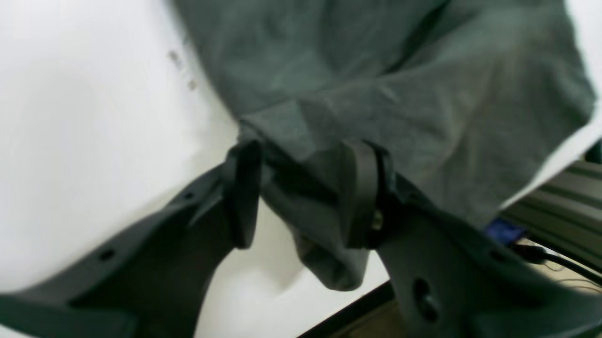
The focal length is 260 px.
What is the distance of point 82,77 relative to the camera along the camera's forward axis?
13.8 cm

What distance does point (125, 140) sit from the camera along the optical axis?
14.7 cm

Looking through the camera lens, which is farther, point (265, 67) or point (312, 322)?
point (312, 322)

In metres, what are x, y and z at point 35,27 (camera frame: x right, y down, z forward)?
(-0.143, -0.076, 0.131)

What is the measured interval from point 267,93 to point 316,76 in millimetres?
28

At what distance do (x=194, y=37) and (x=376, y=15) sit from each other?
3.88 inches

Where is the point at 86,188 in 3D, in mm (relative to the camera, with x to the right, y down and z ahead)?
(-132, 10, 152)

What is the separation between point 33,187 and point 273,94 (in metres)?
0.156

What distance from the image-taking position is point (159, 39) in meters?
0.136

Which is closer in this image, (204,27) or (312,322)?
(204,27)

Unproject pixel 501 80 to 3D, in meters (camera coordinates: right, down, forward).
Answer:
(0.116, -0.054, 0.151)

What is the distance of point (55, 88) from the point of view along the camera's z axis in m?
0.138

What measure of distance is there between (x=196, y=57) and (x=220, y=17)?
0.025 m

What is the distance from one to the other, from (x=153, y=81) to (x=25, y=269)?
151 millimetres

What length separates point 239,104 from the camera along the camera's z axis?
126mm

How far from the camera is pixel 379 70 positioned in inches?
5.67

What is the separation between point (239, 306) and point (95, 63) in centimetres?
17.1

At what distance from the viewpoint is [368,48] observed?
0.140 meters

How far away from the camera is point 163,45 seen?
137mm

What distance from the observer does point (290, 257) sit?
169 millimetres
